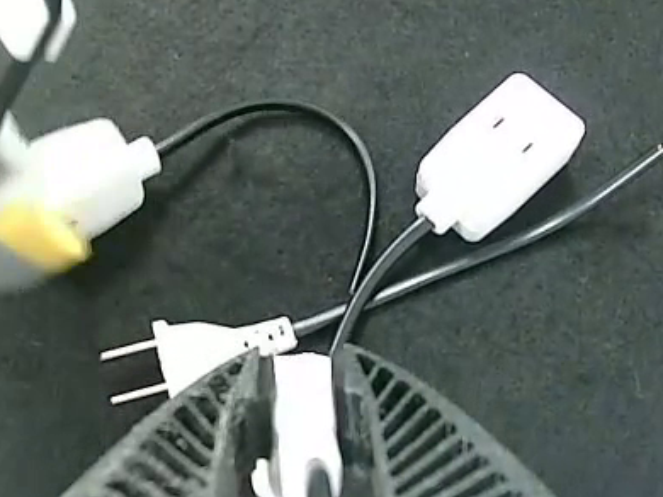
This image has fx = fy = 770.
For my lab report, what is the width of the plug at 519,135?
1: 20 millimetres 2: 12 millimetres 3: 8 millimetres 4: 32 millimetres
4
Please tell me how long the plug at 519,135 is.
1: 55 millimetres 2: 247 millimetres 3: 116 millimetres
1
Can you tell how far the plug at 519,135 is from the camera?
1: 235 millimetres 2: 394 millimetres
1
